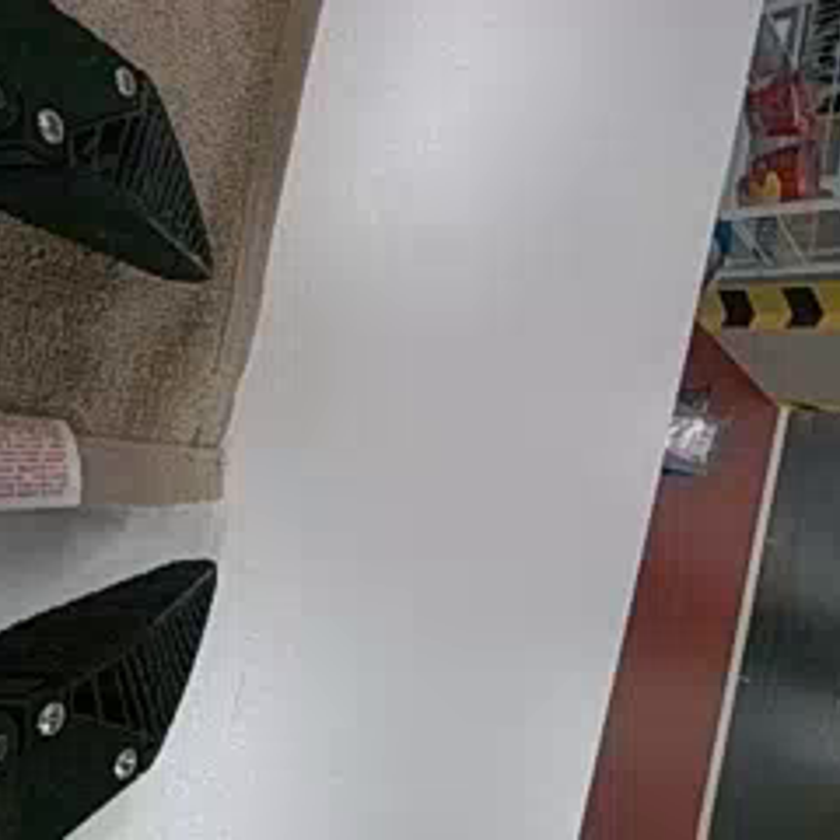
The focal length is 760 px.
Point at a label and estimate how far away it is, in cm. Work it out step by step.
Location: (1, 463)
Endpoints: (3, 414), (3, 509)
Apparent span = 509 − 414 = 95 px
True span ≈ 2.0 cm
Depth = focal length × true span / apparent span = 760 × 2.0 / 95 = 16.0 cm
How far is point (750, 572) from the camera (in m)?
2.833
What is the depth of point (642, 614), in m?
2.194
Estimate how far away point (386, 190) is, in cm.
26.0
